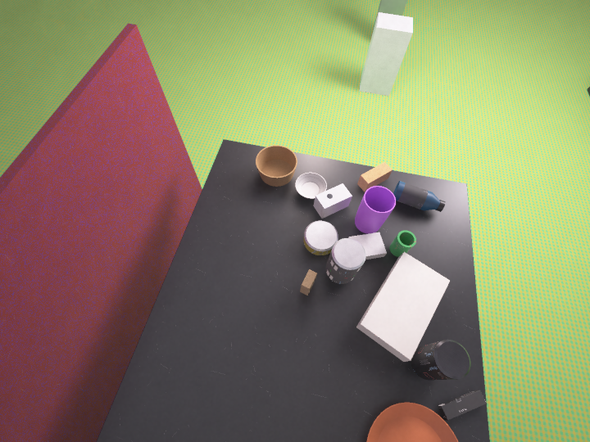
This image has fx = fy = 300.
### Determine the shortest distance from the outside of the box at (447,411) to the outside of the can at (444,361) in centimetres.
around 5 cm

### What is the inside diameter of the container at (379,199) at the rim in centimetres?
around 7 cm

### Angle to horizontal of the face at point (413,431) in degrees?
around 0°

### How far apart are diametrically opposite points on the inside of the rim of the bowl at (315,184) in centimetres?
around 8 cm

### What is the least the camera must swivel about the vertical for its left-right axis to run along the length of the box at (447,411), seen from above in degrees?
around 18°

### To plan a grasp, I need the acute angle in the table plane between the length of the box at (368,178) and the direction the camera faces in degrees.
around 52°

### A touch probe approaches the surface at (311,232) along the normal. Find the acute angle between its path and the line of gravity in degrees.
around 1°

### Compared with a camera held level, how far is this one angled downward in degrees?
around 62°

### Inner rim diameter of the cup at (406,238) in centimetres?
around 4 cm

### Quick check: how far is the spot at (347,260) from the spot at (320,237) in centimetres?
around 12 cm

